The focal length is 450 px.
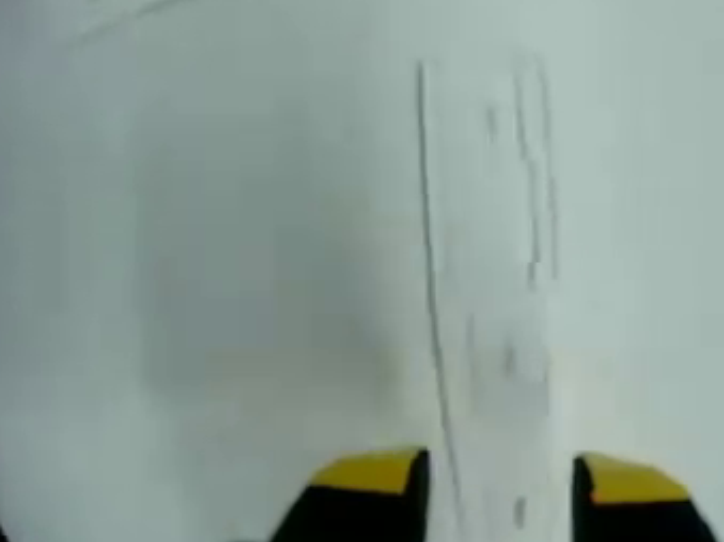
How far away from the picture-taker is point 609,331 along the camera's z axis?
0.409 feet

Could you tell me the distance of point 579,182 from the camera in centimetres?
12.1

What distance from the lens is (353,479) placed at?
95 mm

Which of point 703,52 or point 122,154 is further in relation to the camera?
point 122,154

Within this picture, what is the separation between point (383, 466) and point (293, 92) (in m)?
0.111

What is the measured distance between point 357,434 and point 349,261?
0.057 metres

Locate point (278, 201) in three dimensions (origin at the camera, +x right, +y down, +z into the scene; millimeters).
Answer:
(-27, -21, 140)

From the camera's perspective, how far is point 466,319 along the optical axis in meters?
0.131

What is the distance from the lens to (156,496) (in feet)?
0.549

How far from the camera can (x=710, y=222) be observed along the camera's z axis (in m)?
0.114

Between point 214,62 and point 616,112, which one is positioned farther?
point 214,62

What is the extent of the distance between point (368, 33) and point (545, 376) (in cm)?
12.2

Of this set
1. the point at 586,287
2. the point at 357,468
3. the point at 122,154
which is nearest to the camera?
the point at 357,468

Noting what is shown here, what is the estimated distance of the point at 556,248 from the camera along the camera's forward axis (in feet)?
0.408

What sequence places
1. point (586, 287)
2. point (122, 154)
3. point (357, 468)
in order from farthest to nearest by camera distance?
point (122, 154) → point (586, 287) → point (357, 468)

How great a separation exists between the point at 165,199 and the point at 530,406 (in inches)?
5.56

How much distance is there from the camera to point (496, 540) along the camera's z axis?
139 mm

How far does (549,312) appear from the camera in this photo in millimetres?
127

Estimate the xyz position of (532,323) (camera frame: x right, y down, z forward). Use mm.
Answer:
(51, 16, 128)

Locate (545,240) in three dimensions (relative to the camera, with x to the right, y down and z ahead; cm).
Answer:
(5.4, -0.9, 12.5)

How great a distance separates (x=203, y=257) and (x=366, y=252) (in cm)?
5.7

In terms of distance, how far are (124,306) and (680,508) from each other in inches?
7.19
